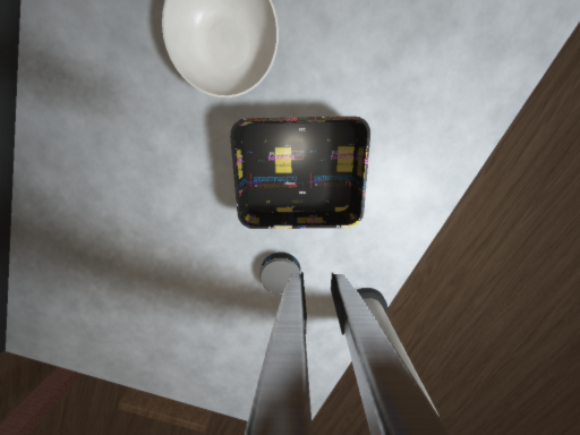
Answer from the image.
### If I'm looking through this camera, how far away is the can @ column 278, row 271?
486 mm

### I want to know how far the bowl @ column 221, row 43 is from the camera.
388 mm

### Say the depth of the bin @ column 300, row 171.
453 mm

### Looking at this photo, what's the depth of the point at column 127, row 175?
462 mm

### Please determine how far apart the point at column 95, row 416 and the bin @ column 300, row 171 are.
2711 mm

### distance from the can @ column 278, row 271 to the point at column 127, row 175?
343 mm

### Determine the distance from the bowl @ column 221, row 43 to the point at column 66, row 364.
834 mm

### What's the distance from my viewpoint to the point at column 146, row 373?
629 mm

